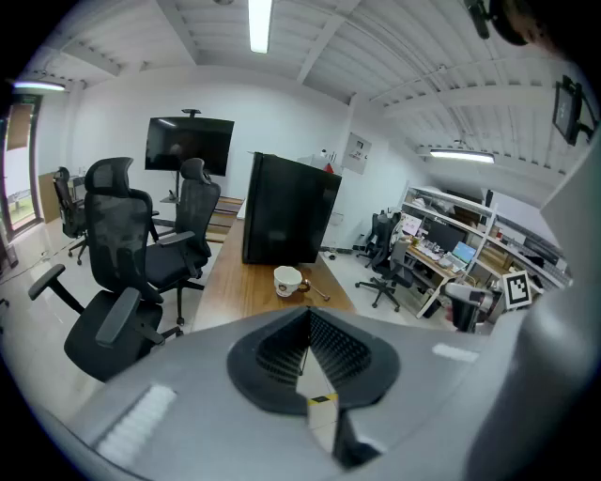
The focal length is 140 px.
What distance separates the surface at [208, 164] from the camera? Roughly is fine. In this image, the depth of the surface at [208, 164] is roughly 1.51 m.
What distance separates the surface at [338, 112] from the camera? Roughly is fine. In this image, the depth of the surface at [338, 112] is roughly 1.85 m.
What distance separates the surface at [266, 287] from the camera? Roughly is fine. In this image, the depth of the surface at [266, 287] is roughly 0.54 m.
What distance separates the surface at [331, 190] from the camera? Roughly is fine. In this image, the depth of the surface at [331, 190] is roughly 0.61 m.
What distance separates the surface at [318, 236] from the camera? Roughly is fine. In this image, the depth of the surface at [318, 236] is roughly 0.70 m.
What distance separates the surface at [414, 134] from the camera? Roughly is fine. In this image, the depth of the surface at [414, 134] is roughly 2.13 m.
